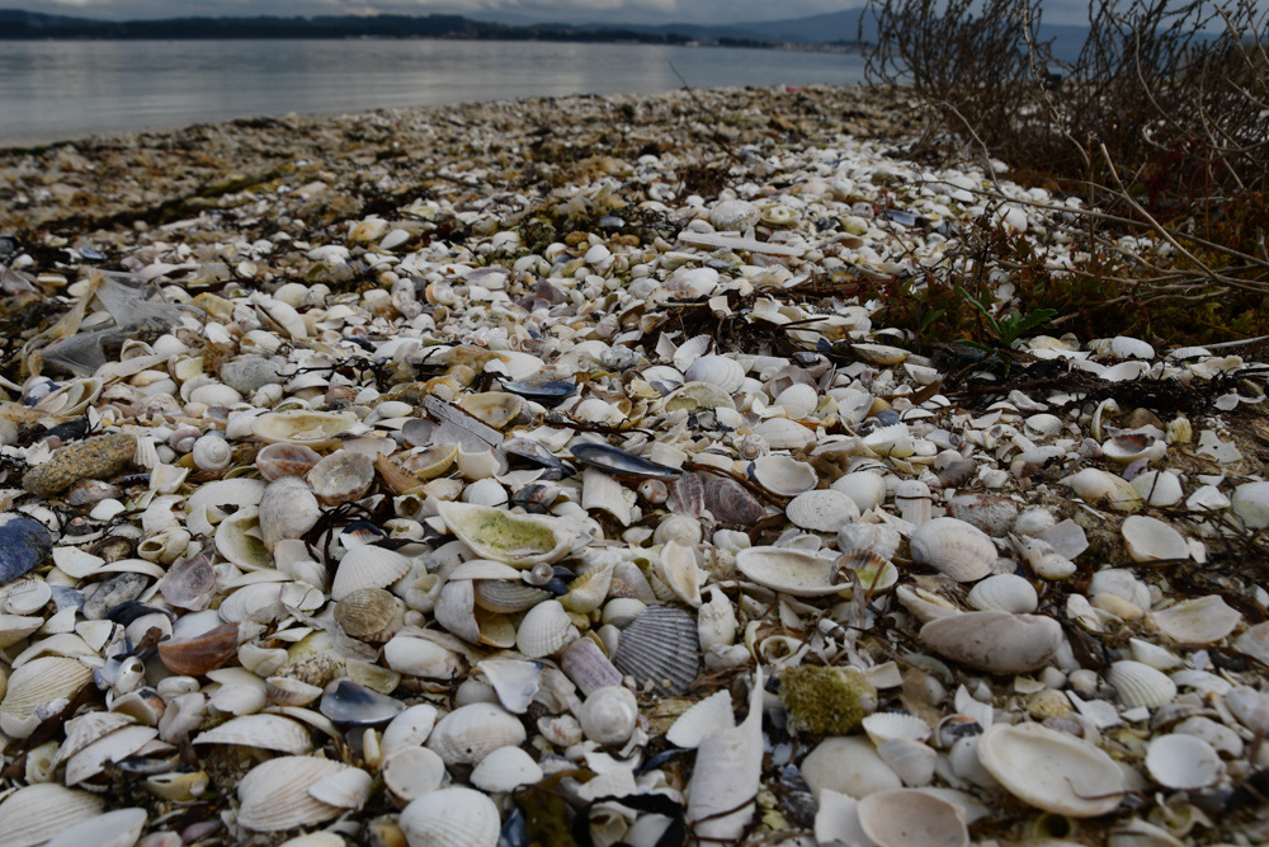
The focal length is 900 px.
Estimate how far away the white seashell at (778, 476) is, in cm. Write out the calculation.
Edge pixels: (747, 467), (817, 483)
True size: about 3.6 cm
Apparent size = sqrt((817 - 747)^2 + (483 - 467)^2) = 72 px
Distance from the camera = focal length * true size / apparent size = 900 * 3.6 / 72 = 45.0 cm
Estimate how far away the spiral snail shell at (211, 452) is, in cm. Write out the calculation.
Edge pixels: (191, 452), (231, 452)
True size: about 2.1 cm
Apparent size = 231 - 191 = 40 px
Distance from the camera = focal length * true size / apparent size = 900 * 2.1 / 40 = 47.2 cm
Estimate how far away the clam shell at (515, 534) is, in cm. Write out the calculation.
Edge pixels: (438, 511), (578, 533)
True size: about 6.2 cm
Apparent size = sqrt((578 - 438)^2 + (533 - 511)^2) = 142 px
Distance from the camera = focal length * true size / apparent size = 900 * 6.2 / 142 = 39.3 cm
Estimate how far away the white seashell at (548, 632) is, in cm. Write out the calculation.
Edge pixels: (517, 647), (568, 615)
True size: about 2.4 cm
Apparent size = sqrt((568 - 517)^2 + (647 - 615)^2) = 60 px
Distance from the camera = focal length * true size / apparent size = 900 * 2.4 / 60 = 36.0 cm
